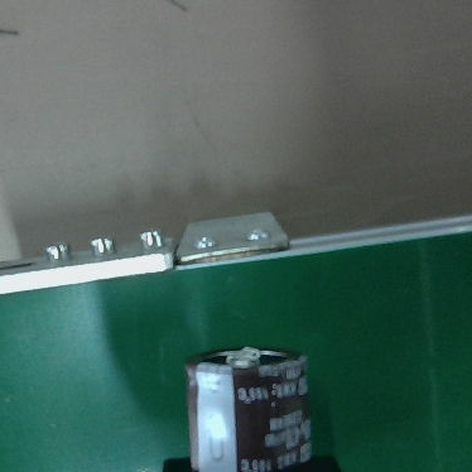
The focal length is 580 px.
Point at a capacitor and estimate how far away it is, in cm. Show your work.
Position in the image: (247, 393)
Edge pixels: (192, 469), (308, 463)
Size in the image = √((308 − 192)² + (469 − 463)²) = 116 px
True size ≈ 2.7 cm
Distance from the camera = focal length × true size / size in the image = 580 × 2.7 / 116 = 13.5 cm
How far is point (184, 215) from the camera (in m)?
0.23
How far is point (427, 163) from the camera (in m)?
0.23
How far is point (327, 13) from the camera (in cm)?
21.7
